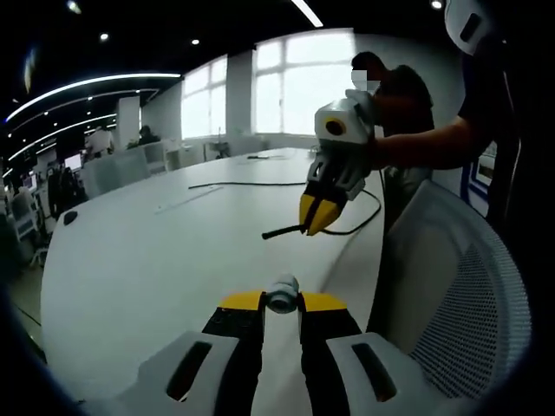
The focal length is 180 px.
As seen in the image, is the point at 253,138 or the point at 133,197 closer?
the point at 133,197

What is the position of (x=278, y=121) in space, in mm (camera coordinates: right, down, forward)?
(-33, -1415, 2715)

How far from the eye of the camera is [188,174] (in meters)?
0.922

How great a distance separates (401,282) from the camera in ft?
0.715

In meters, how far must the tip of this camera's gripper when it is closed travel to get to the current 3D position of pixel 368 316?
0.163

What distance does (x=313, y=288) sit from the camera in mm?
253

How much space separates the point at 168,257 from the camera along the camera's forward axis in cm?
29.7

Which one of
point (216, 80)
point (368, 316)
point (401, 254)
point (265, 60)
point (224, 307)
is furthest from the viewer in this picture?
point (216, 80)

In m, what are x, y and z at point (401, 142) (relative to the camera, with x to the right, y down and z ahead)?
(0.206, -0.116, 0.251)

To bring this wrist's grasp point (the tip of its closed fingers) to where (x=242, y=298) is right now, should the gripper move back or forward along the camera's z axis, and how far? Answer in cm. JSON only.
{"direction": "back", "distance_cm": 2.0}

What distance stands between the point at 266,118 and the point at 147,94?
4.756 m

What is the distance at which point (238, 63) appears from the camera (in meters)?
2.540

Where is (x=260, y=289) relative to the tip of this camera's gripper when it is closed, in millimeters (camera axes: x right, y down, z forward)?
(-33, 57, 135)

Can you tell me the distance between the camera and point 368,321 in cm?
19.0

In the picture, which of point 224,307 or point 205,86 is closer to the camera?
point 224,307

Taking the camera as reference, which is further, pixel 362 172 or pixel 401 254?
pixel 401 254

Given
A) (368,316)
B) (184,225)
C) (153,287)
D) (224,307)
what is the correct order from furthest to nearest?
1. (184,225)
2. (153,287)
3. (368,316)
4. (224,307)

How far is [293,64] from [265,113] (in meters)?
0.968

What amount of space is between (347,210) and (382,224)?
11.7 cm

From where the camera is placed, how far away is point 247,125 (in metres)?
2.929

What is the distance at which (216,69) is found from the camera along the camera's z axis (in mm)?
2857

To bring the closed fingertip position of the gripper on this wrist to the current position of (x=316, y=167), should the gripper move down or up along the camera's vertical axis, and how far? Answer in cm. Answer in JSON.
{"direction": "up", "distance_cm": 11.9}

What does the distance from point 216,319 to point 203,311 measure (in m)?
0.175

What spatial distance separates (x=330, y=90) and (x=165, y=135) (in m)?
4.703

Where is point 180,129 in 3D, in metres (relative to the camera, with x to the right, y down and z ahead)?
(-2.585, -2.078, 3.920)

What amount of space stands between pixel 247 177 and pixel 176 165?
116.21 inches

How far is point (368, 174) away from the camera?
0.225 m
